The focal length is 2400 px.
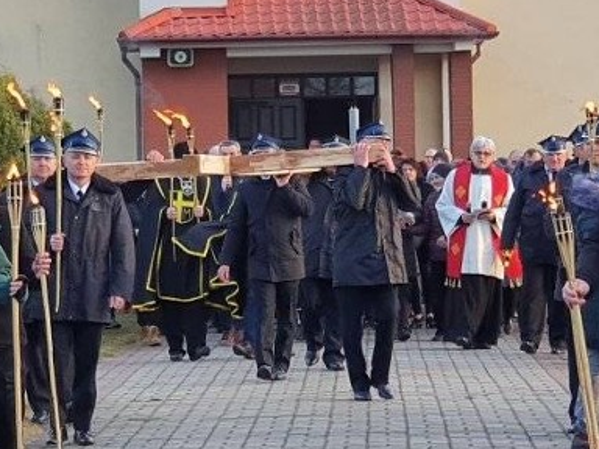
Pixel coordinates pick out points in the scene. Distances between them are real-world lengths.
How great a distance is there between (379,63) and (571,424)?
18385 mm

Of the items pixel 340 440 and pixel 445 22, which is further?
pixel 445 22

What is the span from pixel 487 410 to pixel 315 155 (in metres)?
3.74

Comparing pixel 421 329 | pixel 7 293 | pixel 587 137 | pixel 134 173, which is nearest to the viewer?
pixel 7 293

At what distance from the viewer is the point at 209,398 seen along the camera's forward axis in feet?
60.6

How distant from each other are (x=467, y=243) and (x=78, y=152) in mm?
9464

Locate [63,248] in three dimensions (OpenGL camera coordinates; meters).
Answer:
(-1.43, -0.15, -14.55)

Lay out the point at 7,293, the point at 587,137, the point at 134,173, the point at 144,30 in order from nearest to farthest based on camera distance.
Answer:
the point at 7,293
the point at 587,137
the point at 134,173
the point at 144,30

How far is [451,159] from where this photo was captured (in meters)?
31.3

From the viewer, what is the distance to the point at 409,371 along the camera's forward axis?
20684 millimetres

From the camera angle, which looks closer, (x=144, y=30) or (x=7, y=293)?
(x=7, y=293)

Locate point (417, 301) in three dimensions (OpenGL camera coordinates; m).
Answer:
(1.29, -0.85, -26.46)

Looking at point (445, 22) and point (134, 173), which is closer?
point (134, 173)

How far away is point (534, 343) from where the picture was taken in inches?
901

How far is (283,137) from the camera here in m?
34.2

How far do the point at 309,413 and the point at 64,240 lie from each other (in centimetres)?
297

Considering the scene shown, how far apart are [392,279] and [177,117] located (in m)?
6.23

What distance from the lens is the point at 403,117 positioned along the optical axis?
3274cm

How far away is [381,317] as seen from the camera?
57.9ft

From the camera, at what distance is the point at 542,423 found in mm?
16027

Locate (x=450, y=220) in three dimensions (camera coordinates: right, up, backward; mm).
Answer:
(1503, 40, -24116)

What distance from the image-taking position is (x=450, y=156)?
102 ft

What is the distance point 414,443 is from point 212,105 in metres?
18.0
